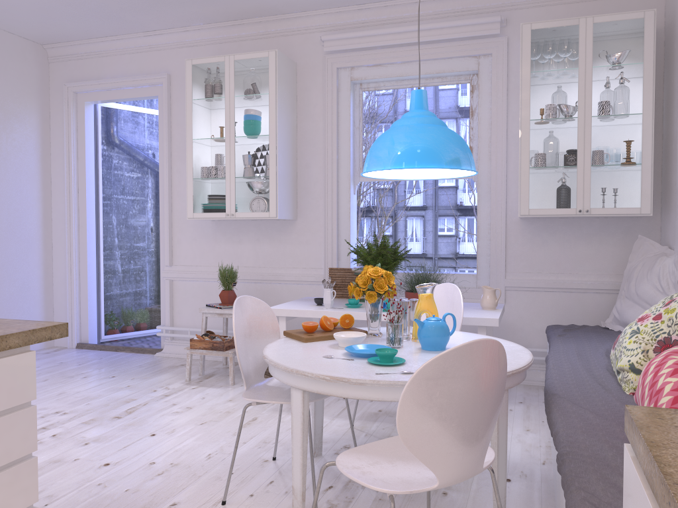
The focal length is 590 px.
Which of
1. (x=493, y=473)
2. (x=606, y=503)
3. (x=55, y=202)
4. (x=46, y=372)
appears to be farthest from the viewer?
(x=55, y=202)

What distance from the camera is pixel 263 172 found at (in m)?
4.60

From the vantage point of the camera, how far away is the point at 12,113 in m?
5.33

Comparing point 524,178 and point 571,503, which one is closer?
point 571,503

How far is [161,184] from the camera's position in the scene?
5419 mm

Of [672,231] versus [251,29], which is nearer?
[672,231]

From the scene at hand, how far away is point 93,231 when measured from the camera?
5.79 meters

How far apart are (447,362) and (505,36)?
354 centimetres

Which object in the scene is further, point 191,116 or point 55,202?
point 55,202

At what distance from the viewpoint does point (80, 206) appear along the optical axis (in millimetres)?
5715

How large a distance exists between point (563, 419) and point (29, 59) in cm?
559

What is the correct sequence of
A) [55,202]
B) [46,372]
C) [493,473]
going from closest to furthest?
[493,473] < [46,372] < [55,202]

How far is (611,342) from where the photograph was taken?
11.3 ft

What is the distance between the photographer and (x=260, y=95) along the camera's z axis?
459 centimetres

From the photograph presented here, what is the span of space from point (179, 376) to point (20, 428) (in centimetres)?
297

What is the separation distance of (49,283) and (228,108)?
2.66m

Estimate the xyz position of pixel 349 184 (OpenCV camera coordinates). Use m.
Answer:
(0.09, -0.57, 4.84)

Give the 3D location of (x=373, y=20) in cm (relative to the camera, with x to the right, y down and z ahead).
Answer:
(27, -186, 467)

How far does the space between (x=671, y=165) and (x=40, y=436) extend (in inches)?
164

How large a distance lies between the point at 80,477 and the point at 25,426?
115cm

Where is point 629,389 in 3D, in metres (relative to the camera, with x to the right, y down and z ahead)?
(1.15, 0.54, 2.32)

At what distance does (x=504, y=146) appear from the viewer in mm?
4395

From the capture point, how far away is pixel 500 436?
2141mm
